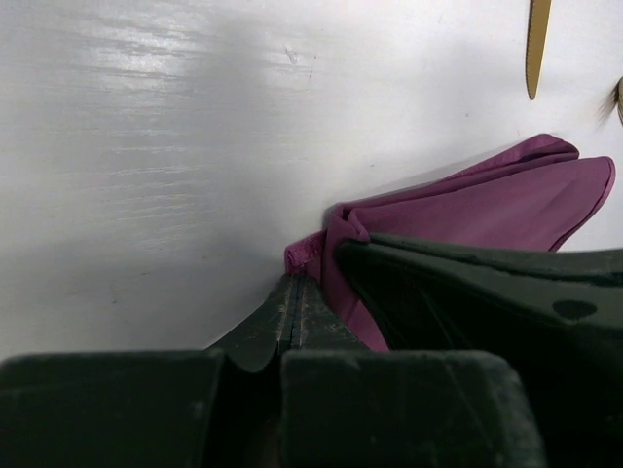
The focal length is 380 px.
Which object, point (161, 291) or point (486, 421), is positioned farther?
point (161, 291)

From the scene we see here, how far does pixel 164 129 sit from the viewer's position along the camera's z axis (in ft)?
0.337

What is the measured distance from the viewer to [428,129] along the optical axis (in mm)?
175

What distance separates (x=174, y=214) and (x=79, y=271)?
29mm

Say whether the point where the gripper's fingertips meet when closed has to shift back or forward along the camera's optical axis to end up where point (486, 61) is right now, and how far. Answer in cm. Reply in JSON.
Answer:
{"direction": "forward", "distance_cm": 3.6}

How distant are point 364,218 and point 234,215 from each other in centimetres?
5.8

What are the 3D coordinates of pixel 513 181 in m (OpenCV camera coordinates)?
(0.114, -0.033, 0.217)

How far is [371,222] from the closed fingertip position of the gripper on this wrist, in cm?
4.0

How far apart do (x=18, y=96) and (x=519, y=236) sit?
10.52 inches

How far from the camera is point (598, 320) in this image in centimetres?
8.2

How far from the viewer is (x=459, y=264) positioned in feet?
0.380

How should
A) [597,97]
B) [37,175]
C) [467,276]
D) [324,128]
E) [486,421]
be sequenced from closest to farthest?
[486,421] → [37,175] → [467,276] → [324,128] → [597,97]

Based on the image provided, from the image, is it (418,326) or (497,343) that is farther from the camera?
(418,326)

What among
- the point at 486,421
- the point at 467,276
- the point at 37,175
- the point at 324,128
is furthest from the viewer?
the point at 324,128

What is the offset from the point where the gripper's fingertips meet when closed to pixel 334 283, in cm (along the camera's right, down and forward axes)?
(1.4, 0.1, 0.3)

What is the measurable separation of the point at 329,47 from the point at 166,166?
0.067 m

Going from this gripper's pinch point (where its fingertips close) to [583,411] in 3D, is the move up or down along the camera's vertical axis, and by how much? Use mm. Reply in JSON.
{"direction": "down", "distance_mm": 22}

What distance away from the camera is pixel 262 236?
0.446 ft

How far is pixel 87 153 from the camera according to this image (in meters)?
0.093

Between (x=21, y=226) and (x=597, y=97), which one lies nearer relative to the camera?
(x=21, y=226)

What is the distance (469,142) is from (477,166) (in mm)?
17

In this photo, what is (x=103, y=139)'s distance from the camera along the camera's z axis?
0.310 feet

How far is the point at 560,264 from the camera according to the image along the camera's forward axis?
109 millimetres

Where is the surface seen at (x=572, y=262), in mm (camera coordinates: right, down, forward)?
(75, 7, 109)

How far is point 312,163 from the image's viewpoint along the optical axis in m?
0.139

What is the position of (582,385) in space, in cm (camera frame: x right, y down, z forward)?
(6.0, 3.2, 8.4)

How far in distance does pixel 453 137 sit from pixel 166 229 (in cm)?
14.5
